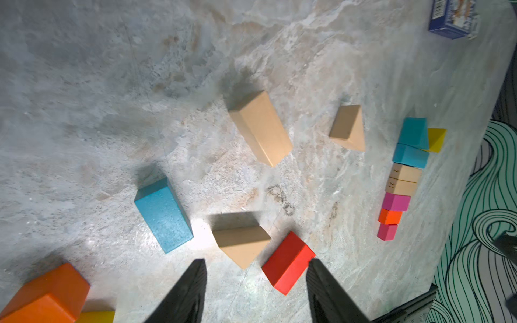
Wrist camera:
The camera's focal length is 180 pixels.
Would pushing the teal block located at (x=157, y=203) to the left, as seen from the camera, move it toward the red block located at (x=286, y=265)?

no

Sweeping a vertical line from the image's left edge toward its right, would it reach the red block located at (x=286, y=265) before the teal block located at (x=157, y=203)?

no

